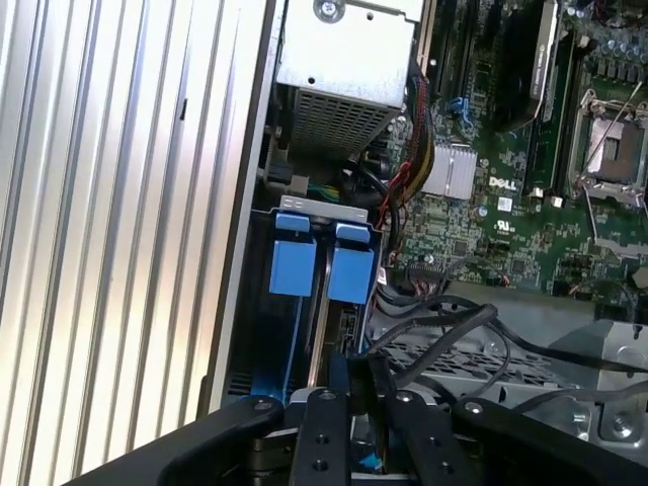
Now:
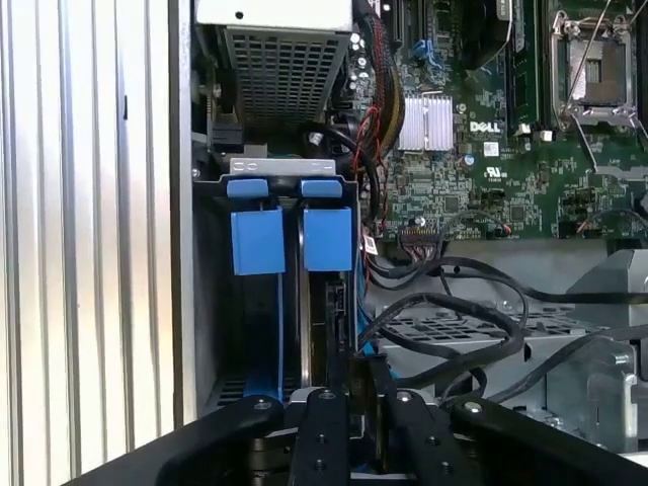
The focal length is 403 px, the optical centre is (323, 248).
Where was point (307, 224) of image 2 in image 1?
[336, 261]
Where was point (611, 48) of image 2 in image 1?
[630, 130]
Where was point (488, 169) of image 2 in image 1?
[499, 222]
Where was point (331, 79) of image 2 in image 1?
[375, 133]
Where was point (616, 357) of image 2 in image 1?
[574, 416]
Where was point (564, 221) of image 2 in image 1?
[559, 280]
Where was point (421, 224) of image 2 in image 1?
[429, 261]
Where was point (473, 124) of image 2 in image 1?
[492, 178]
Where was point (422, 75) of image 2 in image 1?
[454, 127]
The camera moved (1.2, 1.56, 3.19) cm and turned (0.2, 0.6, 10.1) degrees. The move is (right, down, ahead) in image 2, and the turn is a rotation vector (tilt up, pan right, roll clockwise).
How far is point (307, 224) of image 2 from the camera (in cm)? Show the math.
In image 1: (336, 261)
Lens distortion: small
With the camera's turn undone = (336, 261) rotated by (-0.2, -0.6, -10.1) degrees = (334, 260)
Parallax in y = 260 − 224 = 36 px
Pixels from centre = 260 − 248 = 12 px
Depth = (focal length × move down − pixels from centre × move ahead) / parallax = (403 × 1.56 − 12 × 3.19) / 36 = (628.68 − 38.28) / 36 = 590.4 / 36 = 16.4 cm
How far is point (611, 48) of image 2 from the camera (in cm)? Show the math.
In image 1: (630, 130)
Lens distortion: small
With the camera's turn undone = (630, 130) rotated by (-0.2, -0.6, -10.1) degrees = (598, 81)
Parallax in y = 81 − 48 = 33 px
Pixels from centre = 81 − 248 = -167 px
Depth = (focal length × move down − pixels from centre × move ahead) / parallax = (403 × 1.56 − (-167) × 3.19) / 33 = (628.68 − (-532.73)) / 33 = 1161.41 / 33 = 35.2 cm
